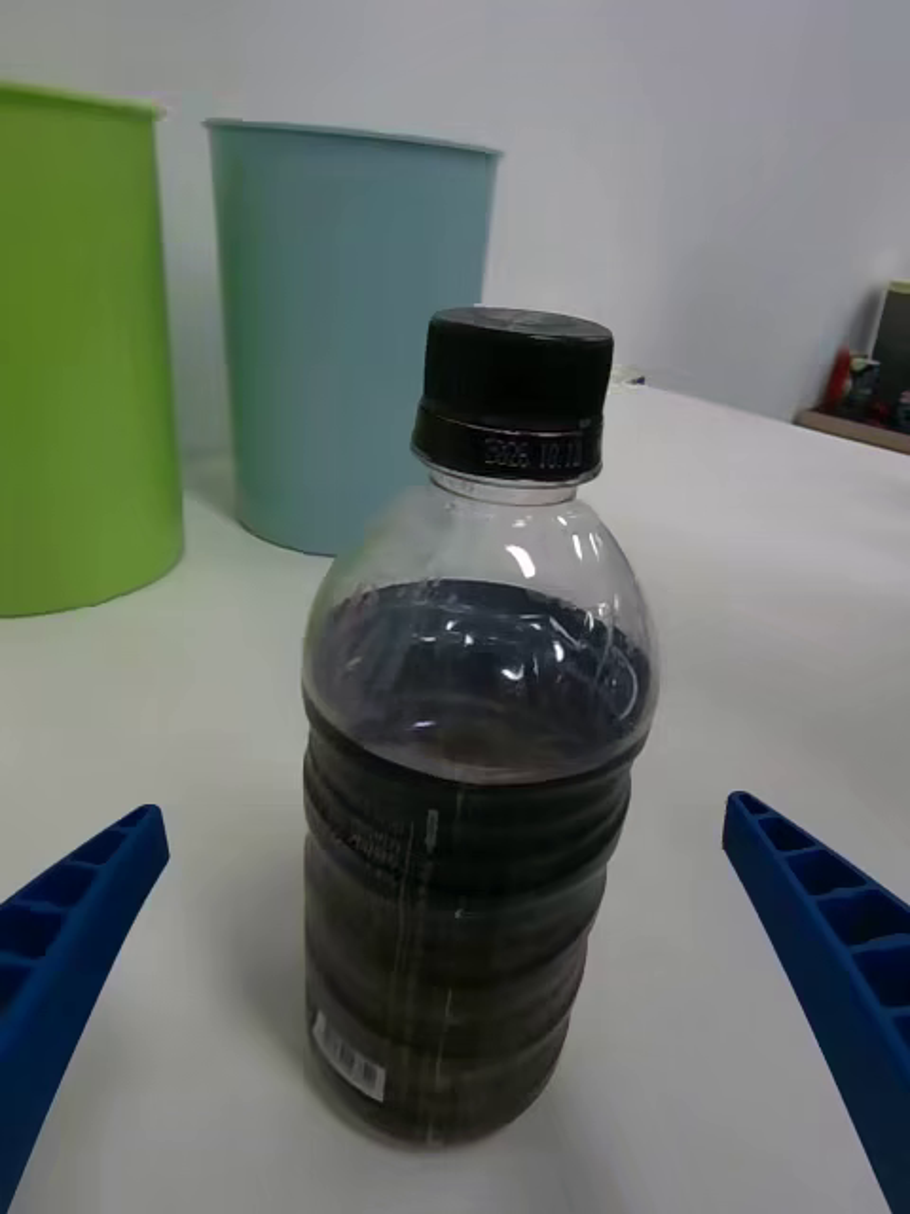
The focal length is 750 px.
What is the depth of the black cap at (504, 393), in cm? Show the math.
Actual size: about 2.7 cm
Endpoints: (426, 385), (601, 404)
Size in the image = sqrt((601 - 426)^2 + (404 - 385)^2) = 176 px
Distance = focal length * actual size / size in the image = 750 * 2.7 / 176 = 11.5 cm
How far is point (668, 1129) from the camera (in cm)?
18.5
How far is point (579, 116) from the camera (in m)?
0.69
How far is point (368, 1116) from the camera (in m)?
0.17
